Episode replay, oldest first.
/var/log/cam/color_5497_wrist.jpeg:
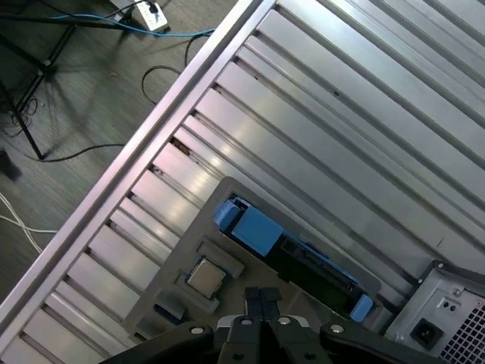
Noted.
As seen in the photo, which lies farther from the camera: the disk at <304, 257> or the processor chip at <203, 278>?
processor chip

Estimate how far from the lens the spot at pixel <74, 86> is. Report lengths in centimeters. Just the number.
119.3

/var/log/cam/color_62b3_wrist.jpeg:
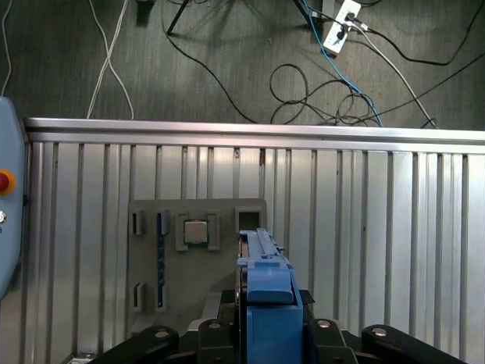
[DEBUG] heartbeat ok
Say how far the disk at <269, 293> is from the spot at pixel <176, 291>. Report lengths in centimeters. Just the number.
37.7

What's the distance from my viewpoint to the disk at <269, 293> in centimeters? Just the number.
12.2

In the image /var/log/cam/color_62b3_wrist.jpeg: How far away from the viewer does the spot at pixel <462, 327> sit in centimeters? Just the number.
47.6

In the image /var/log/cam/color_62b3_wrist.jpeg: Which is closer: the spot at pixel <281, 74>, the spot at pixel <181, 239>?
spot at pixel <181, 239>

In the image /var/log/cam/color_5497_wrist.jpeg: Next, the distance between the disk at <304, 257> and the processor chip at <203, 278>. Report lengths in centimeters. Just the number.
16.3

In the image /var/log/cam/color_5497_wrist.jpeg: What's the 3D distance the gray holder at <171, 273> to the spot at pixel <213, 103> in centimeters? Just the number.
20.1

